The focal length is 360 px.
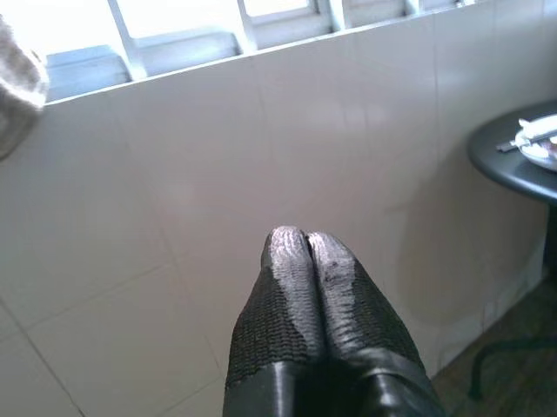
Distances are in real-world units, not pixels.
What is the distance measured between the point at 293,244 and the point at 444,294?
89.6 cm

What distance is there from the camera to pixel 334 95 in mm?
534

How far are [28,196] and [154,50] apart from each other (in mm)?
238

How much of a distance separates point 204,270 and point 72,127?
0.804 ft

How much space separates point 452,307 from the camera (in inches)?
35.02

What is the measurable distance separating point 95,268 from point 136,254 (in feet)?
0.159

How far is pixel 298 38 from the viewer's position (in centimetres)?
56.1

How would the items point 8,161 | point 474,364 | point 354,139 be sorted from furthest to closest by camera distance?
point 474,364 → point 354,139 → point 8,161

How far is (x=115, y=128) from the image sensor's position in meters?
0.391

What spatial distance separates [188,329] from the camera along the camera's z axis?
1.690ft

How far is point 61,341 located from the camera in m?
0.428

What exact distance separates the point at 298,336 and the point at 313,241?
0.028 m

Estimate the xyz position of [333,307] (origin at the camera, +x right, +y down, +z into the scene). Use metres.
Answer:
(0.009, 0.018, 0.063)

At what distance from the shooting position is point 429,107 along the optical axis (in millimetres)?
660

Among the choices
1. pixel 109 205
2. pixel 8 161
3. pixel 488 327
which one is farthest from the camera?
pixel 488 327

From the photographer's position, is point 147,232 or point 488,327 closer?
point 147,232

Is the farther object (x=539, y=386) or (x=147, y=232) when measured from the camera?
(x=539, y=386)

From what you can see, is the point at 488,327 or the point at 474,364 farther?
the point at 488,327

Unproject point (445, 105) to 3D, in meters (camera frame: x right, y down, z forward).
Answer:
(0.322, -0.203, 0.684)

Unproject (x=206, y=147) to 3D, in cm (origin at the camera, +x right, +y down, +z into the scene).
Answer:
(-9.5, -7.9, 45.1)

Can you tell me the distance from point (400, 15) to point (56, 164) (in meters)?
0.641

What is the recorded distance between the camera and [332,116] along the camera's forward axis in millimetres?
544

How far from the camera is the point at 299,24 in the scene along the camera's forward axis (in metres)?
0.560
